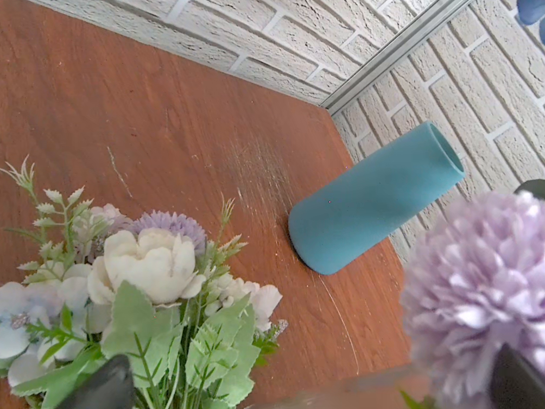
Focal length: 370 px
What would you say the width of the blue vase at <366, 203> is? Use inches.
I'd put it at 3.3 inches.
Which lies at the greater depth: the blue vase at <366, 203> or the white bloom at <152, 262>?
The blue vase, by depth.
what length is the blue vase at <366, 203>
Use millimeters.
217 millimeters end to end.
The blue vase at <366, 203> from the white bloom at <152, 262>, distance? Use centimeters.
About 26.2 centimeters.
